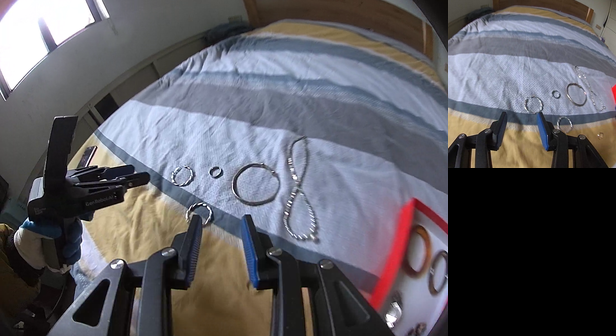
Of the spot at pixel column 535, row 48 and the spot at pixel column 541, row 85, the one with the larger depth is the spot at pixel column 535, row 48.
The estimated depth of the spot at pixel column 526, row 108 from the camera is 7.0 in.
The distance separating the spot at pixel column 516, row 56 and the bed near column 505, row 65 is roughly 2.0 in.
